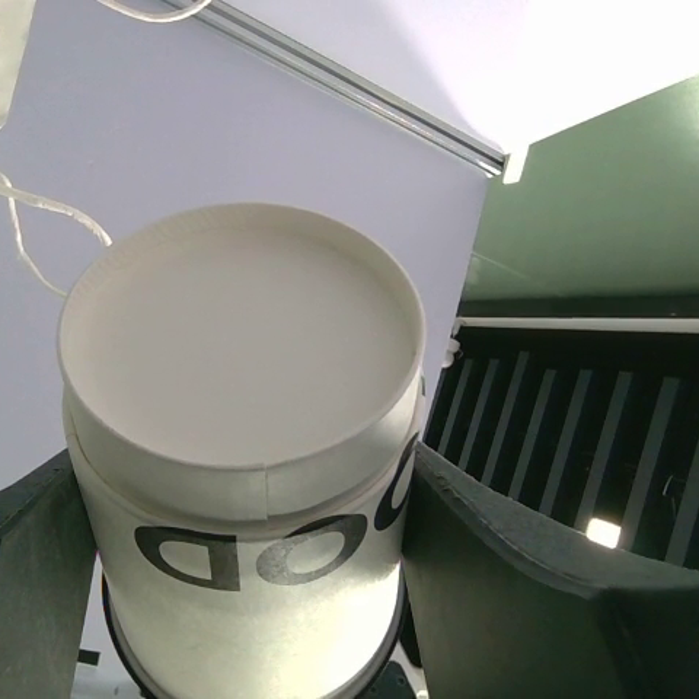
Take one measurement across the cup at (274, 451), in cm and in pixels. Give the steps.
Actual span: about 5.6 cm
Opposite edges: (70, 451), (409, 451)
Span in the image = 409 - 70 = 339 px
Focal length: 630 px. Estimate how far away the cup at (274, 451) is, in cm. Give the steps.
Depth = focal length * actual span / span in the image = 630 * 5.6 / 339 = 10.4 cm
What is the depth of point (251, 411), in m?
0.092
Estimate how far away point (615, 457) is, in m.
3.013
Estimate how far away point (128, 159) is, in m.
0.837
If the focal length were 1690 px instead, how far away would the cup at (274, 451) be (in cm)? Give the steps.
Depth = focal length * actual span / span in the image = 1690 * 5.6 / 339 = 27.9 cm
